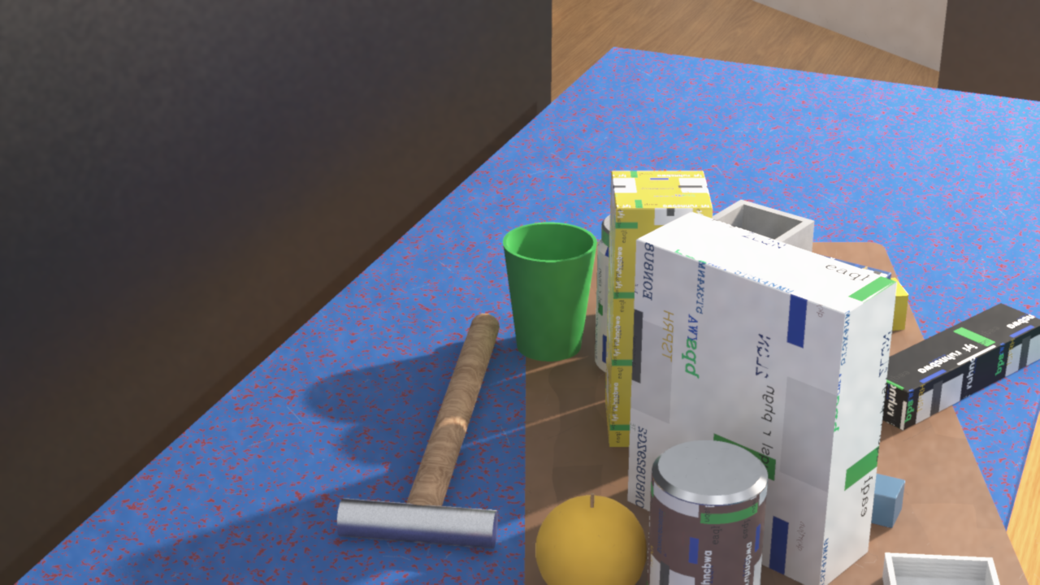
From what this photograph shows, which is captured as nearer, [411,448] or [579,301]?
[411,448]

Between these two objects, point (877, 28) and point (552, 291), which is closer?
point (552, 291)

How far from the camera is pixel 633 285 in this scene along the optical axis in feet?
4.193

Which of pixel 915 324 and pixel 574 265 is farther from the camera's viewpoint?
pixel 915 324

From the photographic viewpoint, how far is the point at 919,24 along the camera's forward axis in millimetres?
4497

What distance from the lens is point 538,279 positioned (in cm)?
142.0

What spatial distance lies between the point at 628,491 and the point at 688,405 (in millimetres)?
105

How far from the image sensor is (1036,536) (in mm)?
2609

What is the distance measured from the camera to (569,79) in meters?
4.425

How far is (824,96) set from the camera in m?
2.041

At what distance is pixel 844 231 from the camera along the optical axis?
1.698 metres

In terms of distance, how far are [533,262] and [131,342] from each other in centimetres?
33.8

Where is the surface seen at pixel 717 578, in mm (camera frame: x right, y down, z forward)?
(125, 181, 1104)

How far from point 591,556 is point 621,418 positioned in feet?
0.725

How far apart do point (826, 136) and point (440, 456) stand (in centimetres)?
81.2

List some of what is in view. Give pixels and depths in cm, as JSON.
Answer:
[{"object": "cup", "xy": [549, 287], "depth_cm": 142.2}, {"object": "hammer", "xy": [436, 467], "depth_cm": 126.8}]

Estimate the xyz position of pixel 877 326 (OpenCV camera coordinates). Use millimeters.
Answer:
(230, 22, 1120)

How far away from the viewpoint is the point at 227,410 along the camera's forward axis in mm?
1391
